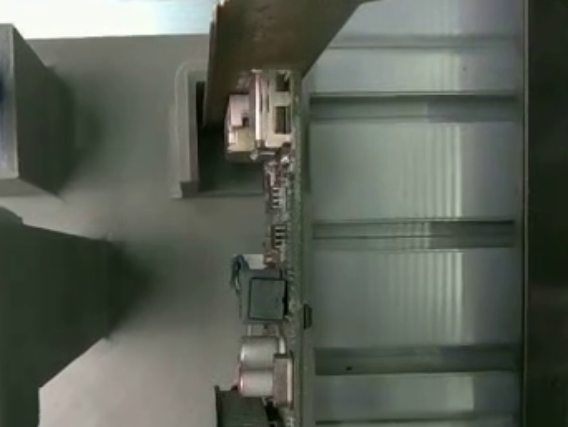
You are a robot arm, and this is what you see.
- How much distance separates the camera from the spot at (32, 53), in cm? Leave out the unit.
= 17
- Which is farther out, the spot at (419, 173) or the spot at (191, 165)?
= spot at (419, 173)
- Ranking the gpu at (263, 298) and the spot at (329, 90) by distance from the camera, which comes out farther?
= spot at (329, 90)
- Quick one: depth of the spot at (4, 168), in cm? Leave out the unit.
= 16
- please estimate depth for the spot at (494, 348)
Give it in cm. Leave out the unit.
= 21
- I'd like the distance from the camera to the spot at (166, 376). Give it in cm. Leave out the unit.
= 20
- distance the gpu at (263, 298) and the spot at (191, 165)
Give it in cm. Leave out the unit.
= 4
